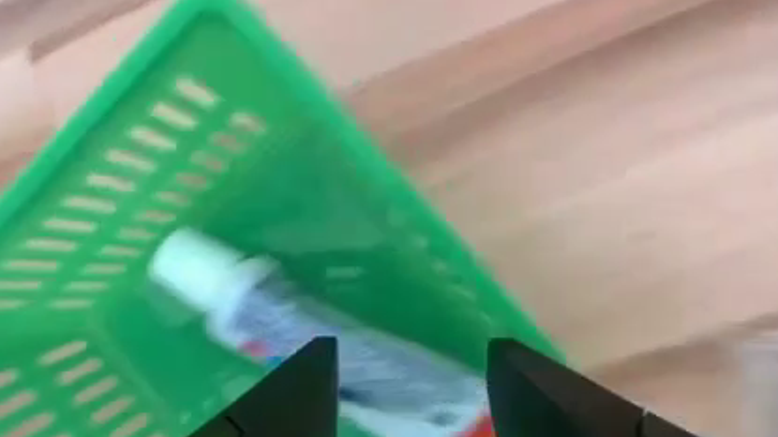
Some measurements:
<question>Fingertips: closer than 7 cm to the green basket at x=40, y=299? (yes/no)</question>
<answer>no</answer>
